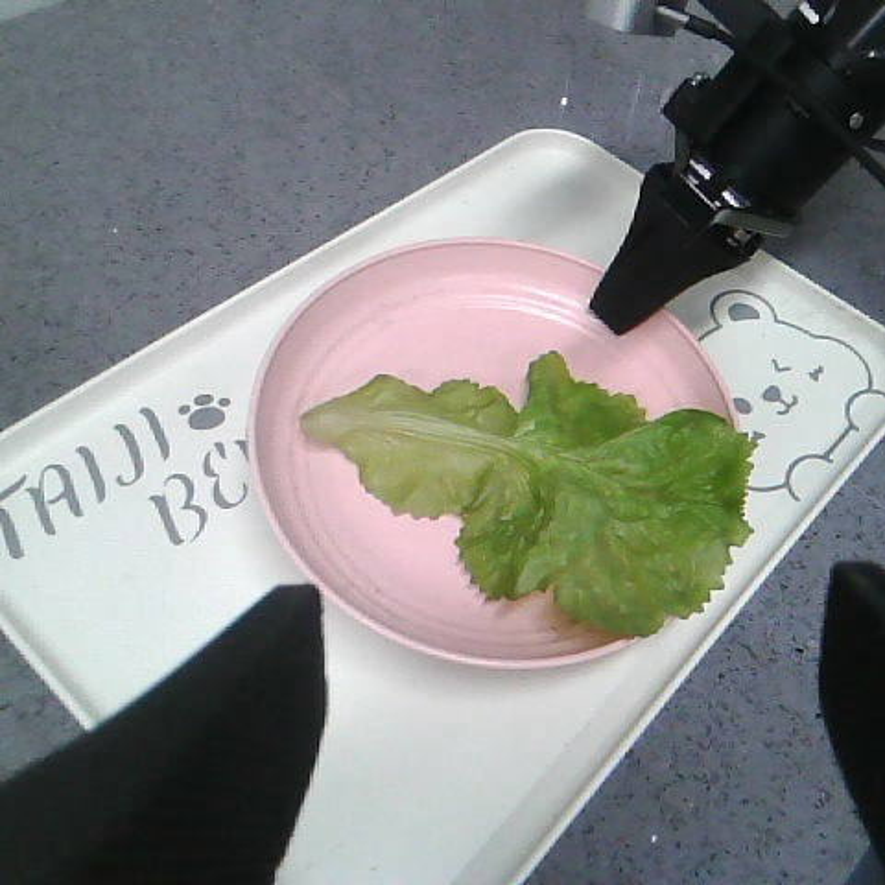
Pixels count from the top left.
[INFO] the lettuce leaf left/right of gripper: right
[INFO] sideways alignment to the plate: left by 2.5 inches
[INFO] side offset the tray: left by 6.5 inches
